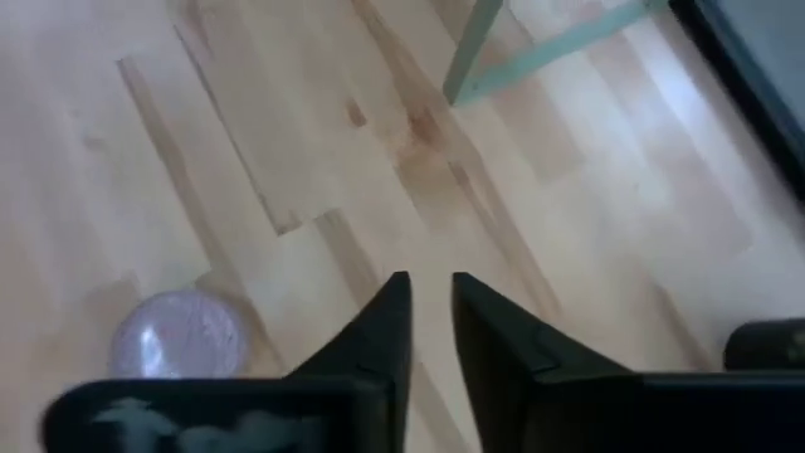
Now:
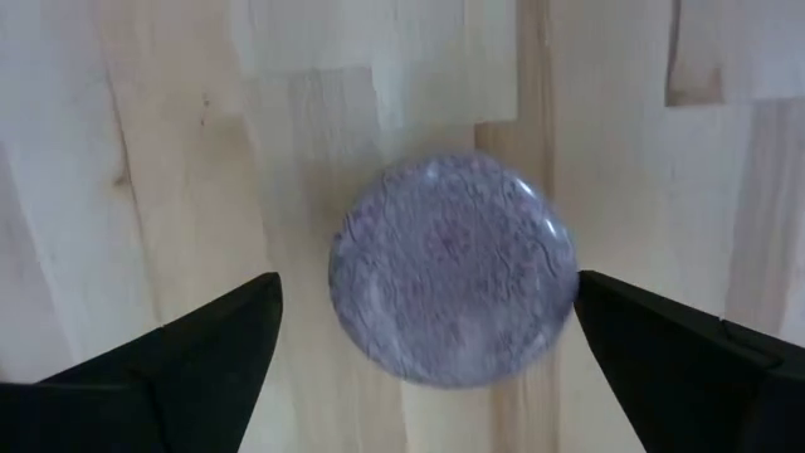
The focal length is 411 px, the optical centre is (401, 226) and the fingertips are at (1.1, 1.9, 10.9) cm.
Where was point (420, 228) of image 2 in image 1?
[149, 327]
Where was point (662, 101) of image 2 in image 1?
[275, 235]
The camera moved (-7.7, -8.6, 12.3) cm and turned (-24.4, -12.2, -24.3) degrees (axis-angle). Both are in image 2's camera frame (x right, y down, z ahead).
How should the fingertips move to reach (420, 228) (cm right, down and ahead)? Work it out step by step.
Same point in image 1: (149, 327)
Lens distortion: small
With the camera's turn undone = (149, 327) rotated by (24.4, 12.2, 24.3) degrees = (267, 64)
Shift in y = 64 − 228 = -164 px
Pixels from centre = 64 − 226 = -162 px
Depth = (focal length × move down − pixels from centre × move ahead) / shift = (411 × (-8.6) − (-162) × 12.3) / (-164) = (-3534.6 − (-1992.6)) / (-164) = -1542 / (-164) = 9.4 cm
Right of the camera = (x − centre x) × depth / focal length = (420 − 401) × 9.4 / 411 = 0.4 cm
Down from the camera = (y − centre y) × depth / focal length = (228 − 226) × 9.4 / 411 = 0.0 cm
From the fingertips = (right, down, depth) − fingertips = (0.4, 0.0, 9.4) − (1.1, 1.9, 10.9) = (-0.7, -1.9, -1.5) cm
Between the fingers? no
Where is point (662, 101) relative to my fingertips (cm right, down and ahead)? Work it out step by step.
Same point in image 1: (275, 235)
Lens distortion: small
With the camera's turn undone = (275, 235) rotated by (24.4, 12.2, 24.3) degrees = (403, 19)
Shift in x = 403 − 662 = -259 px
Pixels from centre = 403 − 401 = 2 px
Depth = (focal length × move right − pixels from centre × move ahead) / shift = (411 × (-7.7) − 2 × 12.3) / (-259) = (-3164.7 − 24.6) / (-259) = -3189.3 / (-259) = 12.3 cm
Right of the camera = (x − centre x) × depth / focal length = (662 − 401) × 12.3 / 411 = 7.8 cm
Down from the camera = (y − centre y) × depth / focal length = (101 − 226) × 12.3 / 411 = -3.7 cm
From the fingertips = (right, down, depth) − fingertips = (7.8, -3.7, 12.3) − (1.1, 1.9, 10.9) = (6.7, -5.6, 1.4) cm
Between the fingers? no
